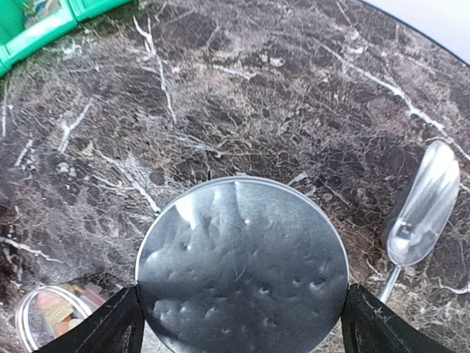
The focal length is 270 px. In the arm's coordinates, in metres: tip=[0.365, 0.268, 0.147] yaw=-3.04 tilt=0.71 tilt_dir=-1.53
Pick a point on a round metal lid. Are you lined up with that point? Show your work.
Round metal lid: pixel (241, 263)
Spot straight below the gripper: (242, 302)
Error right in the picture ≈ 0.000 m
Error up in the picture ≈ 0.016 m
Picture right, in the arm's axes = (cos(yaw), sin(yaw)) = (cos(-3.04), sin(-3.04)) = (-0.995, -0.101)
Picture up, in the arm's axes = (-sin(yaw), cos(yaw)) = (0.101, -0.995)
Move = error right × picture right + error up × picture up = 0.000 × (-0.995, -0.101) + 0.016 × (0.101, -0.995) = (0.002, -0.016) m
Goal = tip + move = (0.365, 0.268) + (0.002, -0.016) = (0.367, 0.252) m
Length of the move = √(0.002² + (-0.016)²) = 0.016 m
Lined up (within 0.02 m)? 0.016 < 0.02, so yes
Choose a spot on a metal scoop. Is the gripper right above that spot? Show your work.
Metal scoop: pixel (423, 205)
Spot straight below the gripper: (242, 302)
Error right in the picture ≈ 0.160 m
Error up in the picture ≈ 0.043 m
Picture right, in the arm's axes = (cos(yaw), sin(yaw)) = (cos(-3.04), sin(-3.04)) = (-0.995, -0.101)
Picture up, in the arm's axes = (-sin(yaw), cos(yaw)) = (0.101, -0.995)
Move = error right × picture right + error up × picture up = 0.160 × (-0.995, -0.101) + 0.043 × (0.101, -0.995) = (-0.155, -0.059) m
Goal = tip + move = (0.365, 0.268) + (-0.155, -0.059) = (0.210, 0.209) m
Length of the move = √((-0.155)² + (-0.059)²) = 0.166 m
Lined up (within 0.02 m)? 0.166 ≥ 0.02, so no
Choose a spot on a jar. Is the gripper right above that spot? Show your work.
Jar: pixel (58, 314)
Spot straight below the gripper: (242, 302)
Error right in the picture ≈ -0.151 m
Error up in the picture ≈ -0.049 m
Picture right, in the arm's axes = (cos(yaw), sin(yaw)) = (cos(-3.04), sin(-3.04)) = (-0.995, -0.101)
Picture up, in the arm's axes = (-sin(yaw), cos(yaw)) = (0.101, -0.995)
Move = error right × picture right + error up × picture up = -0.151 × (-0.995, -0.101) + (-0.049) × (0.101, -0.995) = (0.145, 0.064) m
Goal = tip + move = (0.365, 0.268) + (0.145, 0.064) = (0.510, 0.332) m
Length of the move = √(0.145² + 0.064²) = 0.158 m
Lined up (within 0.02 m)? 0.158 ≥ 0.02, so no
